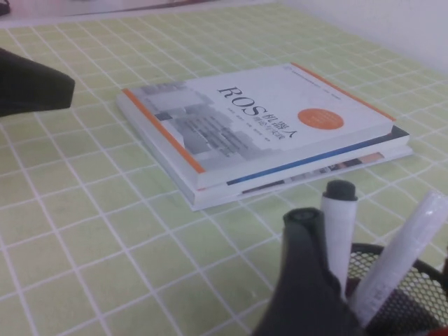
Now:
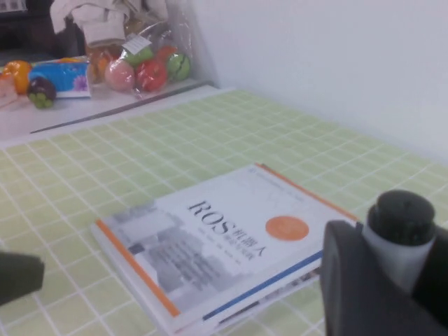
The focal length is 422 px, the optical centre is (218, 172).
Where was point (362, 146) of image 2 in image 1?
[403, 67]
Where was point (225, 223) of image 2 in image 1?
[255, 107]
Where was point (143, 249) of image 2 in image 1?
[170, 117]
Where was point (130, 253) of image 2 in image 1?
[157, 119]
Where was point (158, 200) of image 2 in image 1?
[188, 81]
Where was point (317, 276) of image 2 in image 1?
[346, 169]
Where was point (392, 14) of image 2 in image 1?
out of view
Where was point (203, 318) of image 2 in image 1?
[227, 183]
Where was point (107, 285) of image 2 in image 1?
[131, 150]
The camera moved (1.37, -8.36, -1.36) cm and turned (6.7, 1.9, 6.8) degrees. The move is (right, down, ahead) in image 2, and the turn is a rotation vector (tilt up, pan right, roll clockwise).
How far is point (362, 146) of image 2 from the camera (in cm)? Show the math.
In image 1: (403, 67)
Lens distortion: small
Without the rotation = (403, 67) rotated by (-6.7, -1.9, -6.8) degrees = (372, 100)
Shift in y = 100 - 146 = -46 px
Pixels from centre = 100 - 172 = -72 px
Depth = (focal length · move down - pixels from centre · move ahead) / shift = (422 · (-8.36) - (-72) · (-1.36)) / (-46) = (-3527.92 - 97.92) / (-46) = -3625.84 / (-46) = 78.8 cm
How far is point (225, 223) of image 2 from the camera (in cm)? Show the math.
In image 1: (255, 107)
Lens distortion: small
Without the rotation = (255, 107) rotated by (-6.7, -1.9, -6.8) degrees = (236, 154)
Shift in y = 154 - 223 = -69 px
Pixels from centre = 154 - 172 = -18 px
Depth = (focal length · move down - pixels from centre · move ahead) / shift = (422 · (-8.36) - (-18) · (-1.36)) / (-69) = (-3527.92 - 24.48) / (-69) = -3552.4 / (-69) = 51.5 cm
